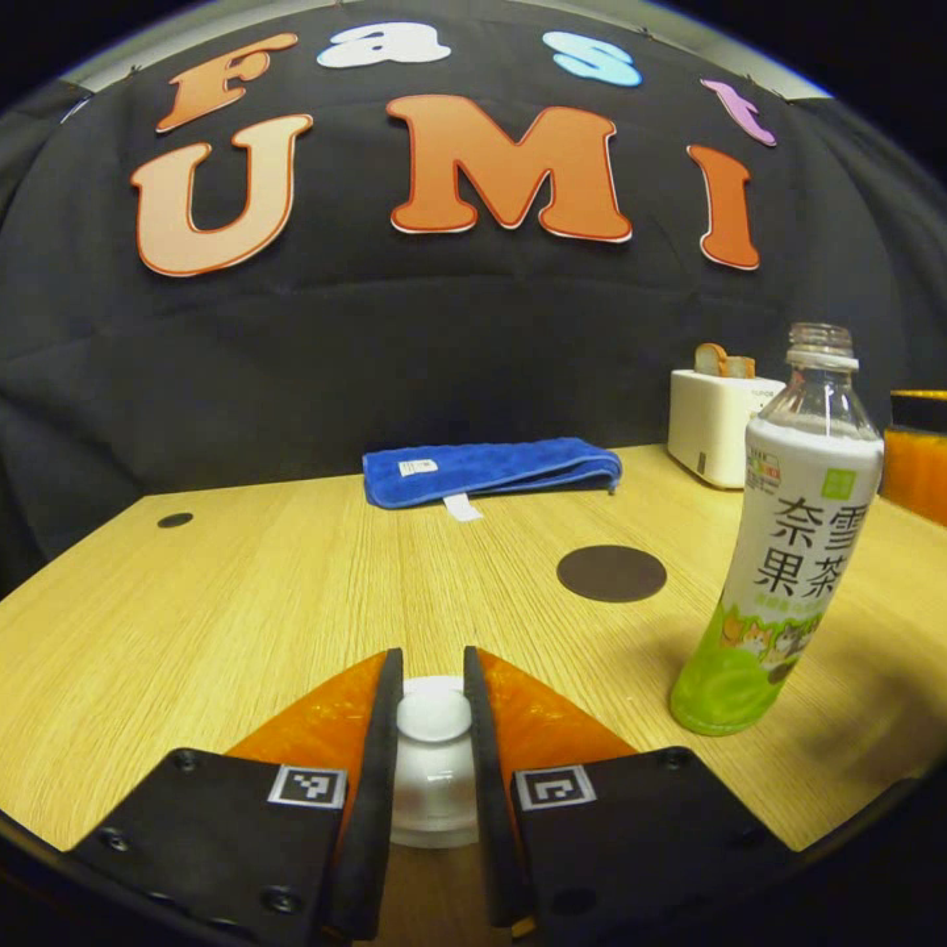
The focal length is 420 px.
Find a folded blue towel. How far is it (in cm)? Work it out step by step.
Location: (493, 470)
Edge pixels: (365, 487), (621, 473)
Size in the image = sqrt((621 - 365)^2 + (487 - 473)^2) = 256 px
Actual size: about 34.2 cm
Depth = focal length * actual size / size in the image = 420 * 34.2 / 256 = 56.1 cm
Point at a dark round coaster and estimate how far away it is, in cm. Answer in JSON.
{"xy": [612, 574], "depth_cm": 33.1}
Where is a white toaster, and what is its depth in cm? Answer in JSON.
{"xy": [717, 421], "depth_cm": 45.5}
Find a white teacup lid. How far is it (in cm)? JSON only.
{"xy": [434, 756], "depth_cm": 9.1}
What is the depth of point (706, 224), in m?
0.454
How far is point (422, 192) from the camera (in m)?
0.461
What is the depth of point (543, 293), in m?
0.547
